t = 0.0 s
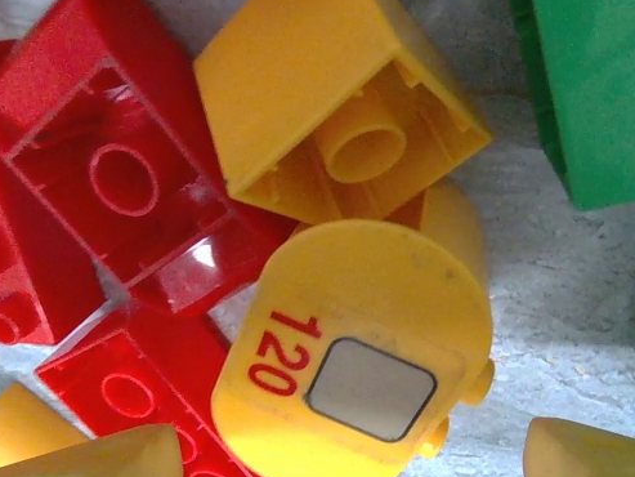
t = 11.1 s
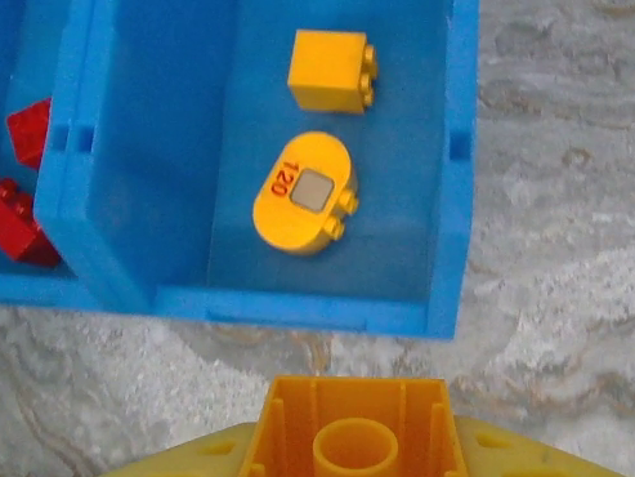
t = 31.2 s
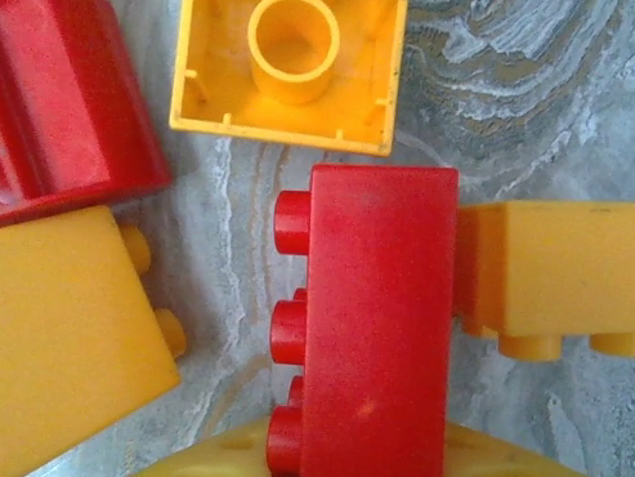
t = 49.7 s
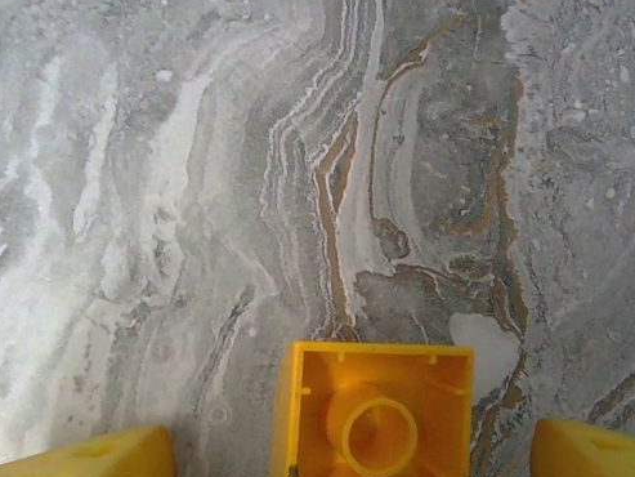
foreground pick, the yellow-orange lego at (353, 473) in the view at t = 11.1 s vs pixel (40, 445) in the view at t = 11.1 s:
yellow-orange lego at (353, 473) in the view at t = 11.1 s
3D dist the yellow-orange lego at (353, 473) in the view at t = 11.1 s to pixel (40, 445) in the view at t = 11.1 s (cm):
29.3
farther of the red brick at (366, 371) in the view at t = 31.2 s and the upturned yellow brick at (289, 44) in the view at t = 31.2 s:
upturned yellow brick
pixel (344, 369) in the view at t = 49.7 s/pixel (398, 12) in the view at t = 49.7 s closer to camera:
pixel (344, 369) in the view at t = 49.7 s
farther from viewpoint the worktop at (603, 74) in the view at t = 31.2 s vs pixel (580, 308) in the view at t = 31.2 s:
worktop at (603, 74) in the view at t = 31.2 s
